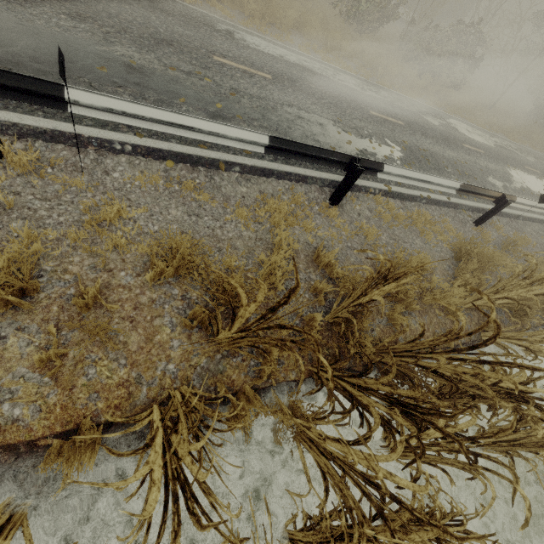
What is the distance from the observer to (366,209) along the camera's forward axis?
19.1 ft

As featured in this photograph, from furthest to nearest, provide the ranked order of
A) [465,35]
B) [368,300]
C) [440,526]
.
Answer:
[465,35] > [368,300] > [440,526]

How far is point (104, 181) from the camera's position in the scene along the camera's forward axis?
12.0ft

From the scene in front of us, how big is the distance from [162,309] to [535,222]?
12.7m

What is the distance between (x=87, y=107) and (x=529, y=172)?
17.7m

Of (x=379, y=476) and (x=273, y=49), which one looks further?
(x=273, y=49)

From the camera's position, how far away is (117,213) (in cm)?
338

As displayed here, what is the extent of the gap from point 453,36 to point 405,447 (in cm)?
2296

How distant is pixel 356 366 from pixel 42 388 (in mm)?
3478

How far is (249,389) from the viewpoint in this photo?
117 inches

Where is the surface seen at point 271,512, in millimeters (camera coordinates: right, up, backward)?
(-4, -2474, -2803)

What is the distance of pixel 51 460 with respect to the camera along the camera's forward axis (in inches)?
81.4

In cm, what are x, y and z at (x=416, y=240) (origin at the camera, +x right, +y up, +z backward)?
(314, 69, -593)

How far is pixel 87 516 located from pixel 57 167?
3.79 m

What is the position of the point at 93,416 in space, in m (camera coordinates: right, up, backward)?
(-1.59, -1.29, -2.41)

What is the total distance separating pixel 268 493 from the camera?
113 inches

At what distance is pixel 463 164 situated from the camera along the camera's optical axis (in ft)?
31.4

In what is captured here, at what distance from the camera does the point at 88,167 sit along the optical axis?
12.0ft

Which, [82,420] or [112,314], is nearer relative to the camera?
[82,420]

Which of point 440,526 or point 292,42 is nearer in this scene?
point 440,526

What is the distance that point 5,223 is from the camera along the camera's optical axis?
287 cm

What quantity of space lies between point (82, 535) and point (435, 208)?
8.53 metres

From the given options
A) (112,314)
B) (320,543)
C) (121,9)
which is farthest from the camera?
(121,9)
